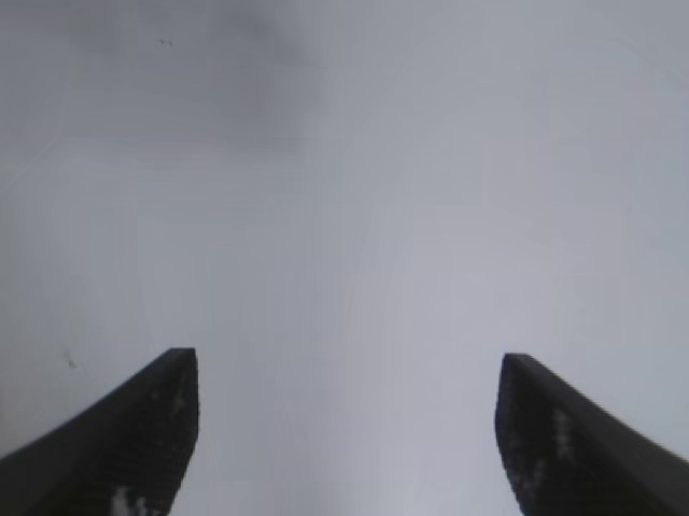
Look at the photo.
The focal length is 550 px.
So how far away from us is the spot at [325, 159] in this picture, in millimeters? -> Around 279 mm.
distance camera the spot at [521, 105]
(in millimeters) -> Around 276 mm.
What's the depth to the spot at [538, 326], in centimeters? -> Around 29.5 cm.
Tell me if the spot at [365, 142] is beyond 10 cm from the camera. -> Yes.
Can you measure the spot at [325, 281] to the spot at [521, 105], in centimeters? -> Around 13.3 cm.
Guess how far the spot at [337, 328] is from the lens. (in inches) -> Around 11.6 in.
